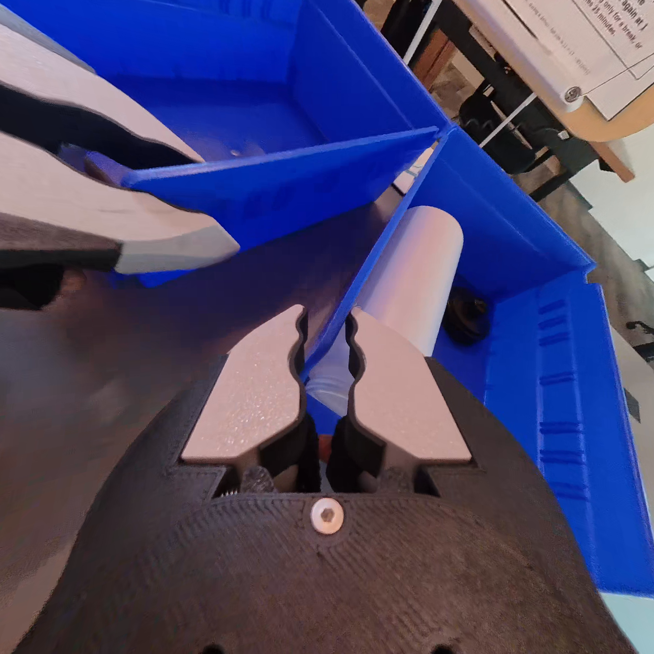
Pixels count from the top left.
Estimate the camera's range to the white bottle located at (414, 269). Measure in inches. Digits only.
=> 8.0
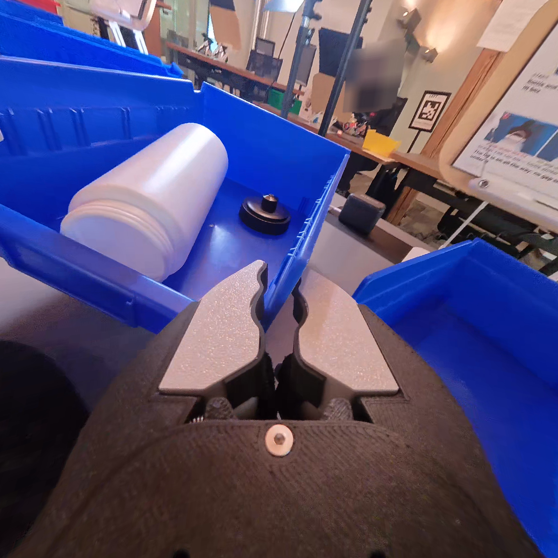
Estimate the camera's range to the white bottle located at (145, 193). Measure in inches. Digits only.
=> 5.5
